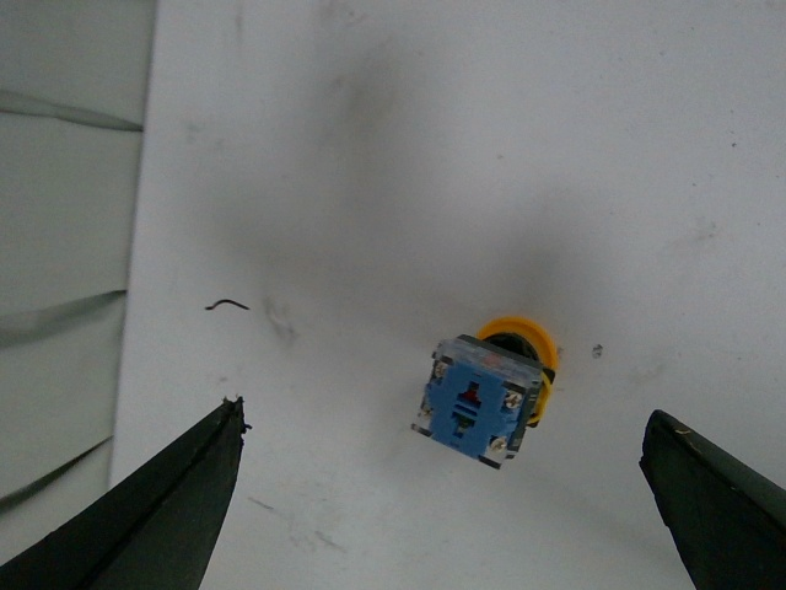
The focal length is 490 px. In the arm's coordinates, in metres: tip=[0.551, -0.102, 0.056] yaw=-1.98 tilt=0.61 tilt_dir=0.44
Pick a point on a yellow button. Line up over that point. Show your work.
Yellow button: at (482, 401)
Spot straight below the gripper: (547, 316)
Gap right in the image: about -0.006 m
Gap up in the image: about -0.018 m
Image right, in the arm's axes = (cos(yaw), sin(yaw)) = (cos(-1.98), sin(-1.98)) = (-0.398, -0.917)
Image up, in the arm's axes = (-sin(yaw), cos(yaw)) = (0.917, -0.398)
Move = gap right * image right + gap up * image up = -0.006 * (-0.398, -0.917) + (-0.018) * (0.917, -0.398) = (-0.014, 0.013) m
Target = tip + move = (0.551, -0.102) + (-0.014, 0.013) = (0.537, -0.089) m
Length of the move = sqrt((-0.014)^2 + 0.013^2) = 0.019 m
Lined up to begin with (within 0.02 m)? 0.019 < 0.02, so yes
